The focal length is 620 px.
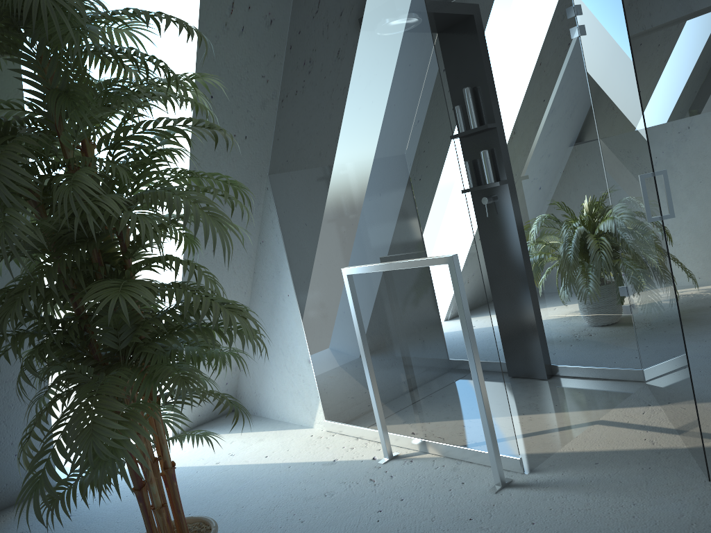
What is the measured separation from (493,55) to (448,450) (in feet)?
6.41

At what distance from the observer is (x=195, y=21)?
97.2 inches

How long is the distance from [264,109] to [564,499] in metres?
2.06

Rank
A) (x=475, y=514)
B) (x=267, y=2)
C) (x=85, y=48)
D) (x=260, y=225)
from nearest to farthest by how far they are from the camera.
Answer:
(x=85, y=48) → (x=475, y=514) → (x=267, y=2) → (x=260, y=225)

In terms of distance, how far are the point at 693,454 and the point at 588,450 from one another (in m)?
0.37

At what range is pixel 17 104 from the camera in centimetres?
175

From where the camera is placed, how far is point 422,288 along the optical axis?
8.10ft

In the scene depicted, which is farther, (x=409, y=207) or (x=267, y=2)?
(x=267, y=2)

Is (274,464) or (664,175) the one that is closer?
(664,175)

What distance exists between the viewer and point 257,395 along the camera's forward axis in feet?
12.2

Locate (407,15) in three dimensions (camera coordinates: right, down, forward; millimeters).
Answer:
(186, -904, 2218)

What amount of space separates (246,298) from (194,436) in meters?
1.41

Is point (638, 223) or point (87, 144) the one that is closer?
point (87, 144)

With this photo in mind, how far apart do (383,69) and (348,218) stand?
0.66 metres

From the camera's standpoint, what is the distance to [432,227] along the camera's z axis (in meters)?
2.35

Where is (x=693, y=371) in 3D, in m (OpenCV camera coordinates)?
(1.60, 0.50, 2.91)

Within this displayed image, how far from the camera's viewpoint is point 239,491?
2.71 m

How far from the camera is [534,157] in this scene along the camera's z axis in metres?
3.10

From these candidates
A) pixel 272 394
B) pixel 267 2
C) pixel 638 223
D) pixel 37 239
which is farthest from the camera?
pixel 272 394

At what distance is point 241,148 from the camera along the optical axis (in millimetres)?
2928

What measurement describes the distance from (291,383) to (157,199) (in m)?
1.86

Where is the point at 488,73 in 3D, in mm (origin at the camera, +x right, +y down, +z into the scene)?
(678, -983, 3142)

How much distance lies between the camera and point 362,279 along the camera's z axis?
2735 millimetres
